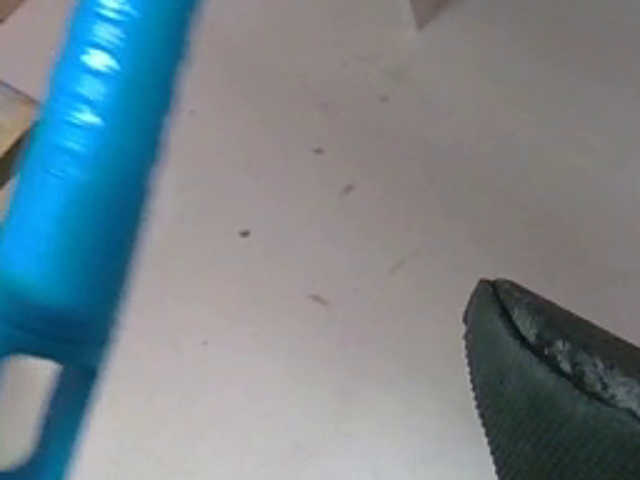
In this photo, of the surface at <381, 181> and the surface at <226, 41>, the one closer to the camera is the surface at <381, 181>.
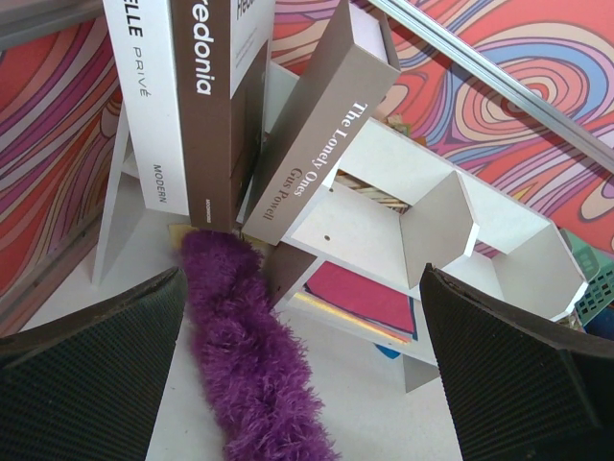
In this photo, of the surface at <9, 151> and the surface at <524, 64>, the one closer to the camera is the surface at <9, 151>.
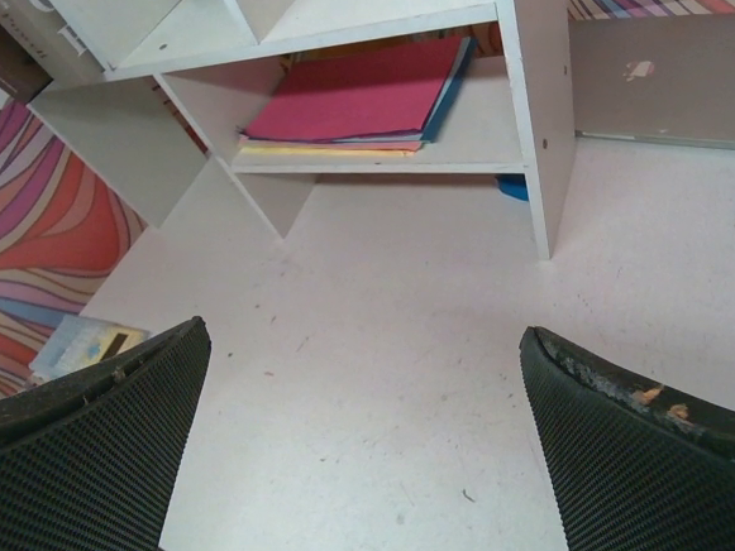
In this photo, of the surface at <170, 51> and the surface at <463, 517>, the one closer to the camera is the surface at <463, 517>.
